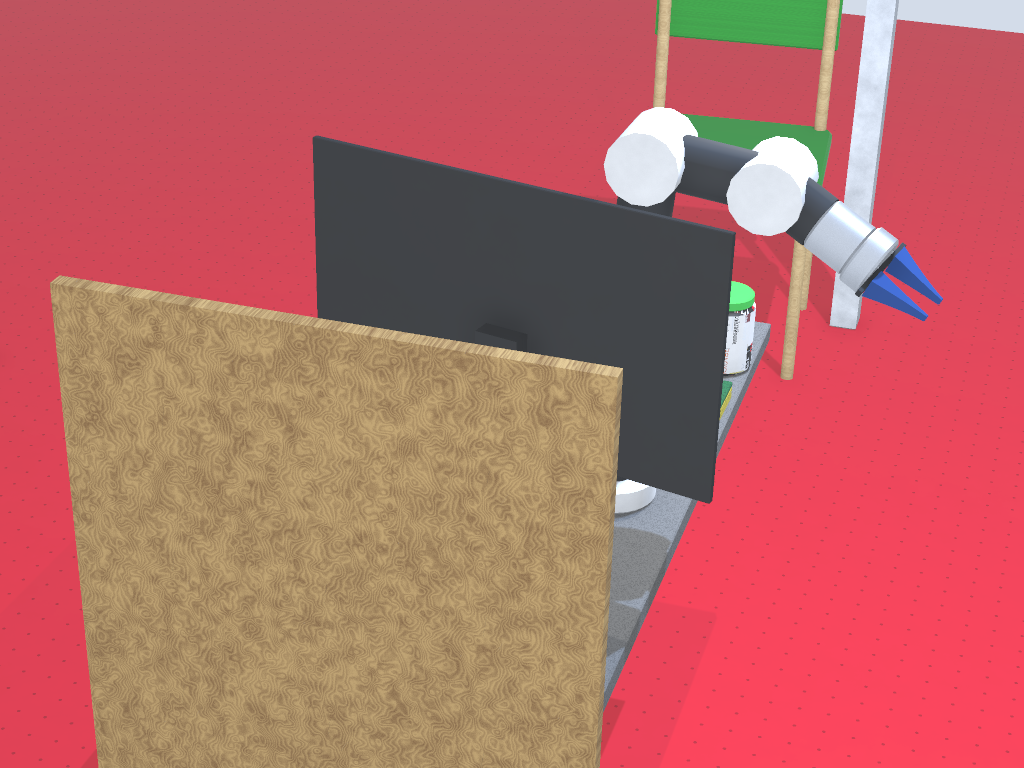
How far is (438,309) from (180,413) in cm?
38.5

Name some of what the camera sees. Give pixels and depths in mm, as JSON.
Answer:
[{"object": "monitor", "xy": [537, 288], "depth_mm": 2096}]

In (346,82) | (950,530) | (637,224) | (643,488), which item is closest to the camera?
(637,224)

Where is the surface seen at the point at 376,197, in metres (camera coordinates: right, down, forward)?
(-0.158, -0.218, 2.160)

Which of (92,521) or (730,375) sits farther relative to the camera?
(730,375)

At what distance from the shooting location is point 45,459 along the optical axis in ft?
12.392

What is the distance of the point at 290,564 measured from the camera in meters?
1.964

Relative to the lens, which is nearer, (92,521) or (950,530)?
(92,521)

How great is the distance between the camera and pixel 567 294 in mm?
2079

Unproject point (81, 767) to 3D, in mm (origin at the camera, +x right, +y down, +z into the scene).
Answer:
(-682, 608, 2928)

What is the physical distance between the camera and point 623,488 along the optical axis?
230.3 centimetres

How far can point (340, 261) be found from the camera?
222.6 centimetres

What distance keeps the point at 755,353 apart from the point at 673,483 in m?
0.658

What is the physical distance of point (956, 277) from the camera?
469.6 centimetres

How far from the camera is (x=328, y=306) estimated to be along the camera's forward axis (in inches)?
89.15

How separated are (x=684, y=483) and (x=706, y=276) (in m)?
0.260

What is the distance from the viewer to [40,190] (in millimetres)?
5064

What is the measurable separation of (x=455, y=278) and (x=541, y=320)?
0.118m
